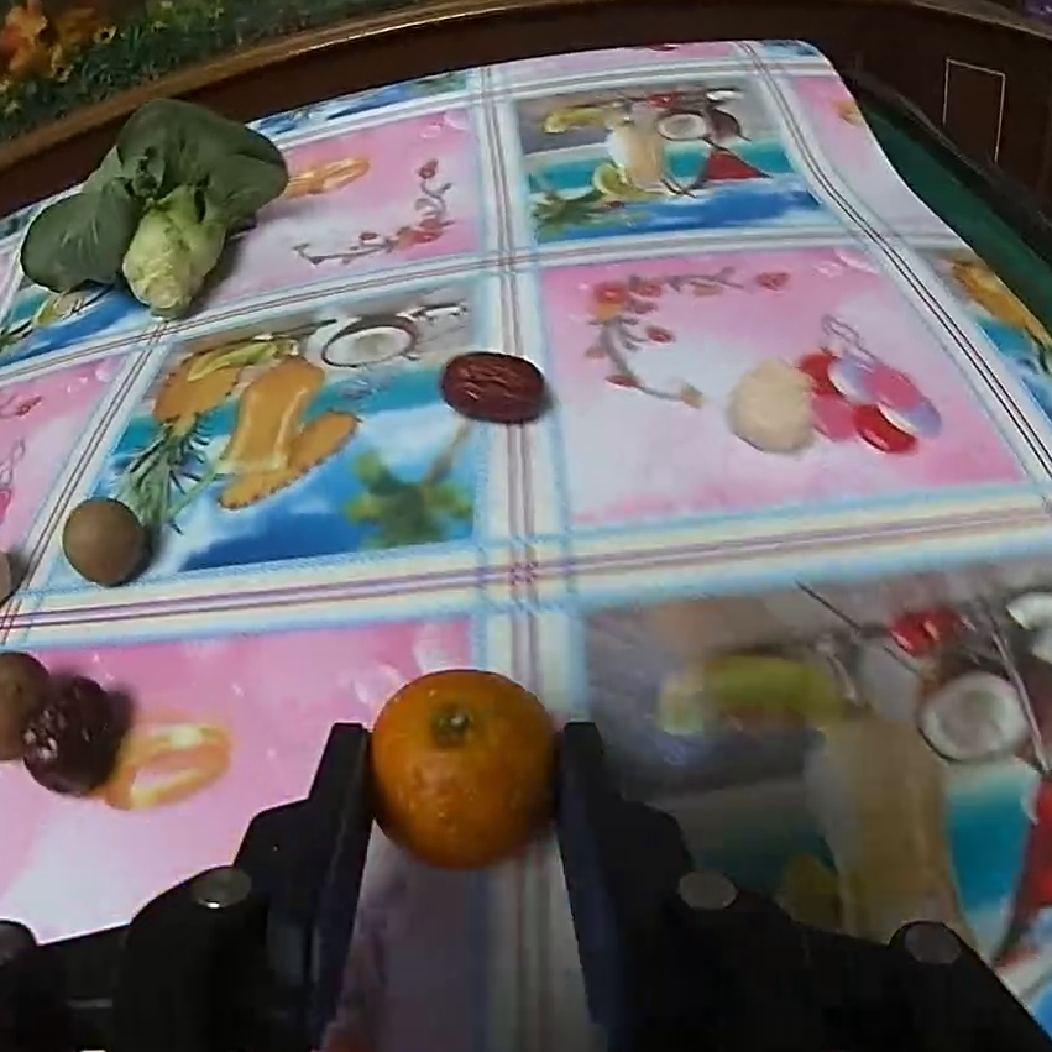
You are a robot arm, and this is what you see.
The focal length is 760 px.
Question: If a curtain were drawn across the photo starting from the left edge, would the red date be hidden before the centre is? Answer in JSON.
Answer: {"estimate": "yes"}

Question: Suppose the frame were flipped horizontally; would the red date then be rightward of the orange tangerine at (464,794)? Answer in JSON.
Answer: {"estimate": "yes"}

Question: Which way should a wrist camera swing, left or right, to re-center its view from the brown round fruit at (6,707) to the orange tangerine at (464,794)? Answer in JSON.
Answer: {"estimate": "right"}

